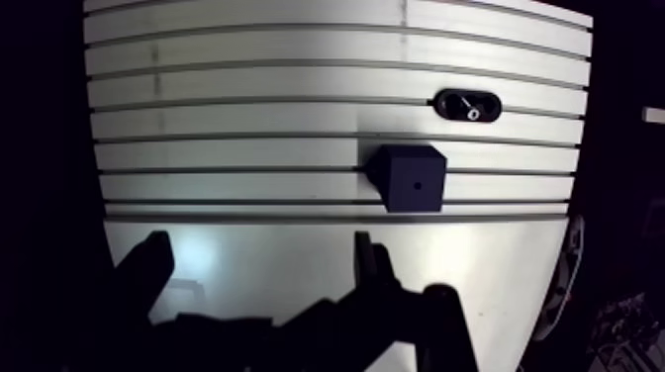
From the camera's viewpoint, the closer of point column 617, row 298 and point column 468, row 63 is point column 468, row 63.
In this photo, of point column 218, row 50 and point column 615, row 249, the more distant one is point column 615, row 249.
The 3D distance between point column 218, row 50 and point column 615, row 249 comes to 2333 millimeters.
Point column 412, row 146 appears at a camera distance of 517 millimeters.
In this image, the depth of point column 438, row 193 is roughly 483 millimeters.
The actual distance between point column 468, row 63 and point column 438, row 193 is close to 191 millimeters.
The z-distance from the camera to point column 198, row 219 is 554 millimeters.
